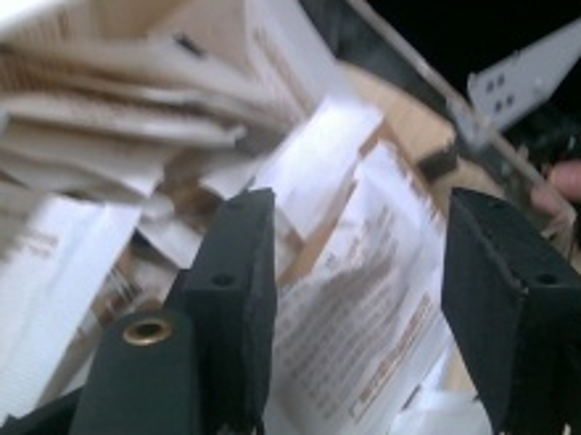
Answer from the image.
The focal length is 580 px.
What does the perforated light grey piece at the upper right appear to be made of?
Metal or plastic
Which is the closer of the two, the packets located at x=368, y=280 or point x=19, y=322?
Pretty sure it's point x=19, y=322.
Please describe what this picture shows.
A dark two-jawed gripper is positioned over a pile of white and brown printed packets, with part of a person's hand visible at the right edge.
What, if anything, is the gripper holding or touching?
Possibly a white printed packet
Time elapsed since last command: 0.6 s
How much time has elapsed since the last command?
The time elapsed since the last command is 0.6 s.
